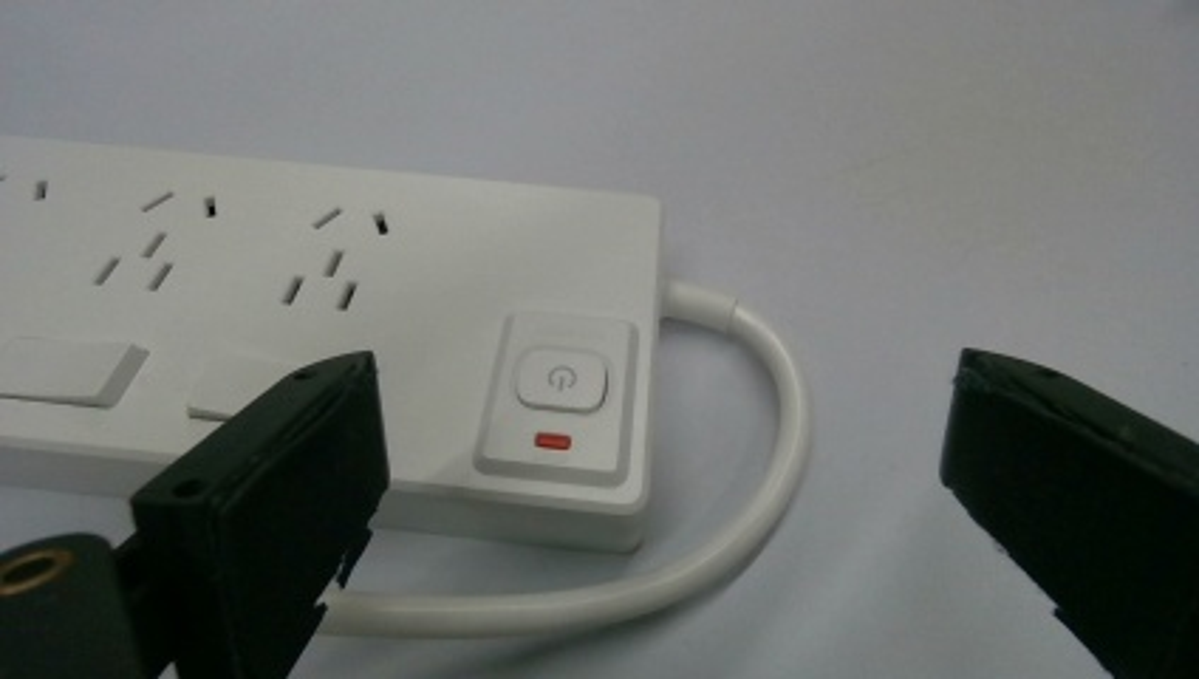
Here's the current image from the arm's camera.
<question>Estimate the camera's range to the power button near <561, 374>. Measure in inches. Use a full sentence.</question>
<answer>The power button near <561, 374> appears at a camera distance of 5 in.</answer>
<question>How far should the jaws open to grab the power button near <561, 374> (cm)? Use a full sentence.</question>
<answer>The physical width of the power button near <561, 374> comes out to 2 cm.</answer>
